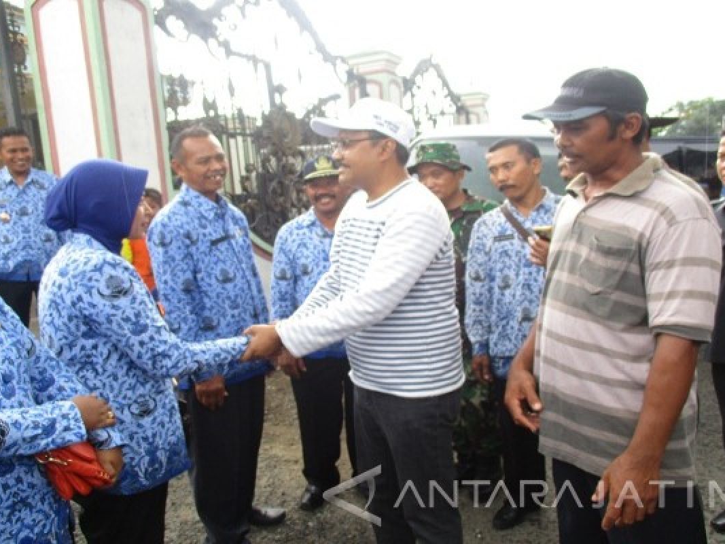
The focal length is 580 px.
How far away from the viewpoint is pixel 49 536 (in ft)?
5.03

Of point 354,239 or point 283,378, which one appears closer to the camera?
point 354,239

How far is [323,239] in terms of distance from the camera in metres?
3.22

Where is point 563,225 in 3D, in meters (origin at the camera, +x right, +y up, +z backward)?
(0.63, 0.15, -1.82)

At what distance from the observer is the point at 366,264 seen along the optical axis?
2045mm

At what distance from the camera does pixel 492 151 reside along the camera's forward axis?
307cm

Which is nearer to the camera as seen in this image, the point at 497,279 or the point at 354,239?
the point at 354,239

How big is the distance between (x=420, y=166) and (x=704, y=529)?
7.25 ft

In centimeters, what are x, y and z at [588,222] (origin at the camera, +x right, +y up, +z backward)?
(65, 14, -168)

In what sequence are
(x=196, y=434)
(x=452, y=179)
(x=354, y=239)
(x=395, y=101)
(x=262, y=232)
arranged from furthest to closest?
(x=395, y=101)
(x=262, y=232)
(x=452, y=179)
(x=196, y=434)
(x=354, y=239)

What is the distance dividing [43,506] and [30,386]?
32cm

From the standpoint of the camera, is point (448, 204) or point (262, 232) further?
point (262, 232)

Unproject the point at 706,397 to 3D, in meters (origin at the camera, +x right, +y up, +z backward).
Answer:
(2.73, -1.00, -4.64)

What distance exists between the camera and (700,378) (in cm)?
512

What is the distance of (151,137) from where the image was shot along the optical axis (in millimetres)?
4775

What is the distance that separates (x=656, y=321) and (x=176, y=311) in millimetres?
1863

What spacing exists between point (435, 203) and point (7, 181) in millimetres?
3712

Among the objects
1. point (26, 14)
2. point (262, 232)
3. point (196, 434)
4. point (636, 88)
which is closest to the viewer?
point (636, 88)

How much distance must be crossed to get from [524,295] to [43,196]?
3.60 metres

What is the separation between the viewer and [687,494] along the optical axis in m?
1.58

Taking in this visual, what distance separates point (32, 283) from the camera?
173 inches

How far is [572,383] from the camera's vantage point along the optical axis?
67.1 inches

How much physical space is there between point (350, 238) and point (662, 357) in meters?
1.11
